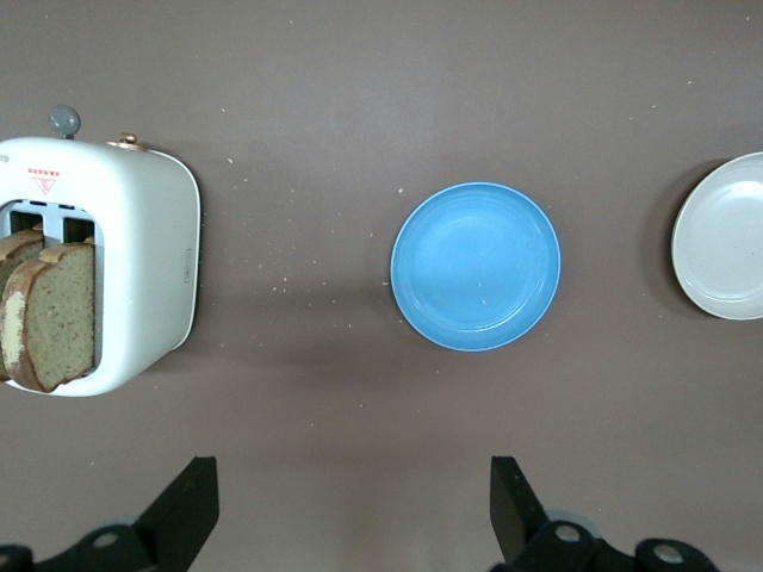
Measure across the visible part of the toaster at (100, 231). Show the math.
True span ≈ 21.7 cm
Opposite edges: (100, 144), (100, 393)
Span in the image = 393 − 144 = 249 px
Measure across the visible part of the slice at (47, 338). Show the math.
True span ≈ 10.7 cm
Opposite edges: (47, 249), (47, 391)
Span in the image = 391 − 249 = 142 px
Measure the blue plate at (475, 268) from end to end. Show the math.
True span ≈ 20.0 cm
Opposite edges: (475, 182), (475, 350)
Span in the image = 350 − 182 = 168 px
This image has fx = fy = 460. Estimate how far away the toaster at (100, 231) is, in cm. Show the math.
Distance = focal length × true span / span in the image = 460 × 21.7 / 249 = 40.1 cm
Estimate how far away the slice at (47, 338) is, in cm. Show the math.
Distance = focal length × true span / span in the image = 460 × 10.7 / 142 = 34.7 cm
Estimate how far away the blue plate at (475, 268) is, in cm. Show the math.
Distance = focal length × true span / span in the image = 460 × 20.0 / 168 = 54.8 cm
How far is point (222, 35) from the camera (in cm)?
49.7
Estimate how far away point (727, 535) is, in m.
0.66
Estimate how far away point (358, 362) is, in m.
0.58
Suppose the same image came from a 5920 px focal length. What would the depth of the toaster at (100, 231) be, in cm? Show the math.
Distance = focal length × true span / span in the image = 5920 × 21.7 / 249 = 515.9 cm
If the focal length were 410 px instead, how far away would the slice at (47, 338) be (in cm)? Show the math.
Distance = focal length × true span / span in the image = 410 × 10.7 / 142 = 30.9 cm
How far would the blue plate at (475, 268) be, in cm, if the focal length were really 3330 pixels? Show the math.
Distance = focal length × true span / span in the image = 3330 × 20.0 / 168 = 396.4 cm
